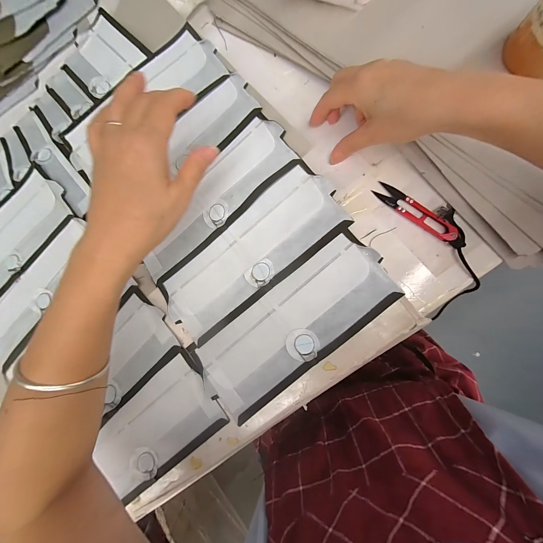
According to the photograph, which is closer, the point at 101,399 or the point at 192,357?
the point at 101,399

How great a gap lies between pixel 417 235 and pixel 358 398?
20.6 centimetres

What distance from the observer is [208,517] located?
40.9cm

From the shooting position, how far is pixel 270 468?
26.0cm

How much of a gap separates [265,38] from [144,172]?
0.952 feet

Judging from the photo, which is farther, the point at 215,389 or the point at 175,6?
the point at 175,6

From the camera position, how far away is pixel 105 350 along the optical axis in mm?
213

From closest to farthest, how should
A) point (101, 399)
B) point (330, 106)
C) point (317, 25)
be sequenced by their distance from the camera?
point (101, 399), point (330, 106), point (317, 25)

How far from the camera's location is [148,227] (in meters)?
0.188

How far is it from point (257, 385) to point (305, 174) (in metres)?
0.250

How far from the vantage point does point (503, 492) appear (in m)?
0.163

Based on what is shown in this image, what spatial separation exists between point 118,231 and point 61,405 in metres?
0.151

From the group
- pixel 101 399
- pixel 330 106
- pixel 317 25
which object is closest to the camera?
pixel 101 399

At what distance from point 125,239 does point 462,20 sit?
0.414 m

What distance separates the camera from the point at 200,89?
0.299 m

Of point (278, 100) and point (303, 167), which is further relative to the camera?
point (278, 100)

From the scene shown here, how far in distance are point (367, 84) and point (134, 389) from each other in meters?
0.421

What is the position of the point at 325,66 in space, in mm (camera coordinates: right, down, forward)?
(68, -259, 298)

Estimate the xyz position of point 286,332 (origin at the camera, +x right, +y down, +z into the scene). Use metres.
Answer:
(0.017, 0.070, 0.269)

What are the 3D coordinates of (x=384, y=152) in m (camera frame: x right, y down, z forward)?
(0.137, -0.145, 0.288)

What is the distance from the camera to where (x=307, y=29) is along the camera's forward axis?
11.88 inches

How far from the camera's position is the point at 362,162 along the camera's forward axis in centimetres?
29.6

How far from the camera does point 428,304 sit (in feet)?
0.883
